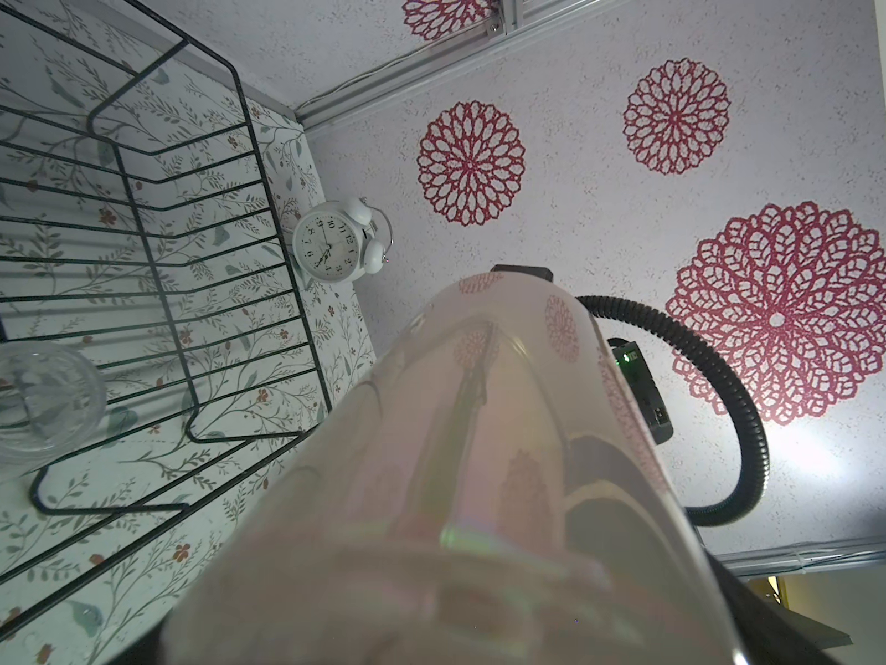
Q: How far laterally do the gripper fingers have to travel to be aligned with the dish rack @ (149, 328)? Use millimetres. Tell me briefly.
A: From here, 293 millimetres left.
Q: Range to the dish rack @ (149, 328)? Use millimetres. Answer in a sentence.
A: The dish rack @ (149, 328) sits about 342 millimetres away.
